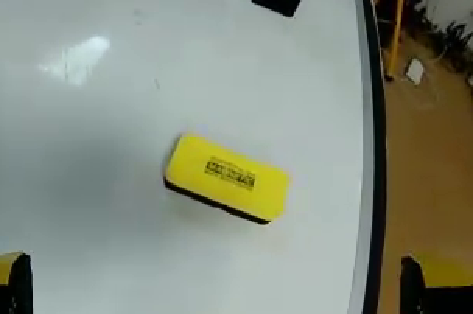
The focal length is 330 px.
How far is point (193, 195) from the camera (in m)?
0.30
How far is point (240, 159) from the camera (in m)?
0.30
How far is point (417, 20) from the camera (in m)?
2.22
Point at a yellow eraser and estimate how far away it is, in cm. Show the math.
Location: (206, 173)
Endpoints: (172, 157), (283, 202)
Apparent size = √((283 − 172)² + (202 − 157)²) = 120 px
Physical size ≈ 10.9 cm
Depth = focal length × physical size ÷ apparent size = 330 × 10.9 ÷ 120 = 30.0 cm
